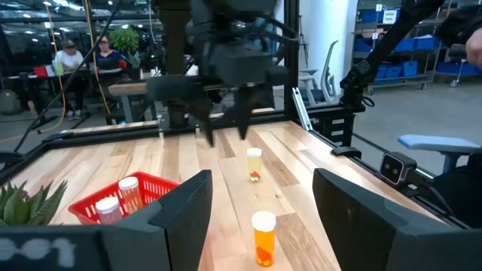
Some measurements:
- Measure the width of the white cap at 263,219 from the image. (in metres)
- 0.026 metres
- How much distance lies between the white cap at 263,219 and the basket at 156,187, point to point (metres)?
- 0.196 metres
